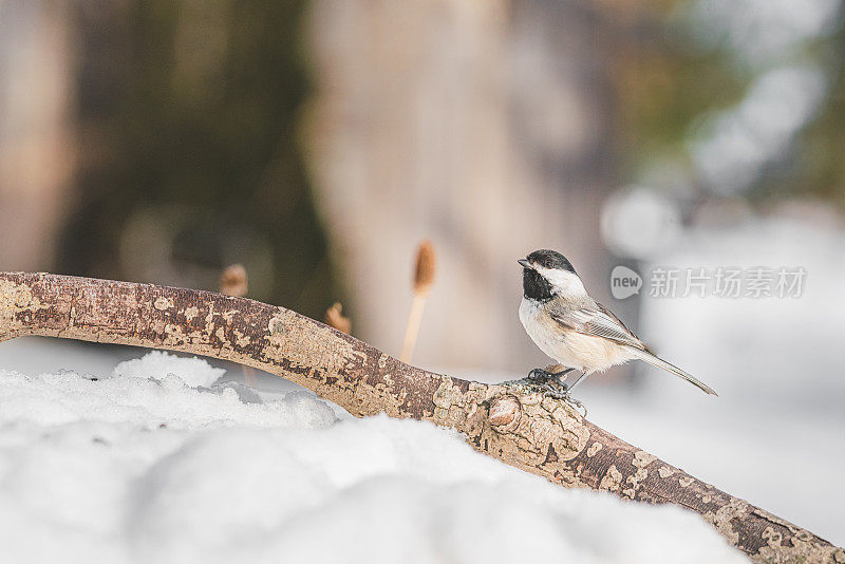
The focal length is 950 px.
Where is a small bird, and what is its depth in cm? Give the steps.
Pixel: (577, 325)
Edges: (520, 264), (714, 393)
Span in pixels = √((714 - 520)² + (393 - 264)²) = 233 px
True span ≈ 13.0 cm
Distance from the camera = focal length · true span / span in pixels = 950 · 13.0 / 233 = 53.0 cm
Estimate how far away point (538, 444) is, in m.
0.472
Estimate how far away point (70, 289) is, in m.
0.485
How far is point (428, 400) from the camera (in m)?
0.481
